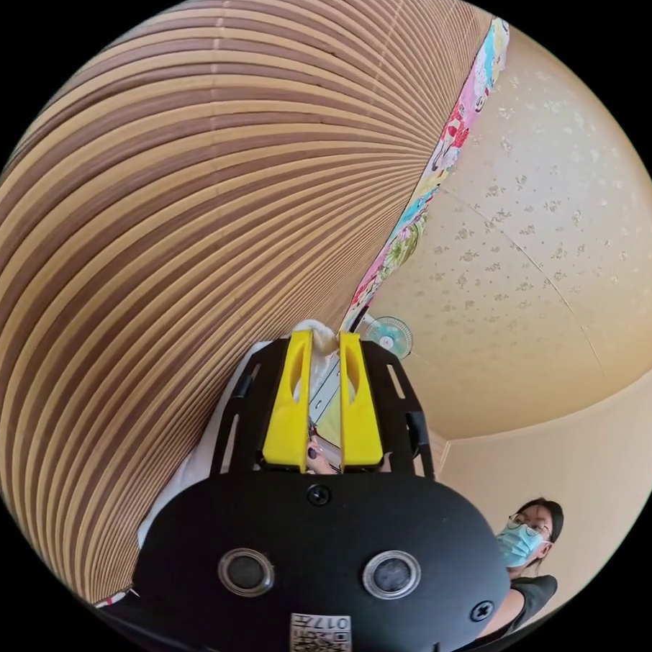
> How far from the surface at x=435, y=344 is the surface at x=484, y=397?
around 2.6 feet
> How distant is the surface at x=380, y=328 from the surface at x=479, y=384?
around 3.5 feet
> How far is the surface at x=484, y=397 from me, looking through this camera?
around 4.7 feet
